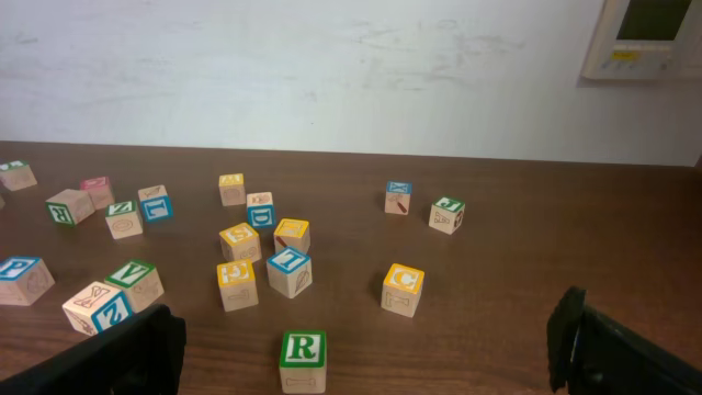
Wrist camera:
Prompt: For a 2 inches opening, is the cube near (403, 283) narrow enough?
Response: Yes

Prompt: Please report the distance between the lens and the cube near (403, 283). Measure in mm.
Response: 305 millimeters

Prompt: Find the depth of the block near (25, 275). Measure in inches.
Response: 12.2 inches

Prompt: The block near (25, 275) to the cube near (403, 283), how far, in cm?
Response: 33.0 centimeters

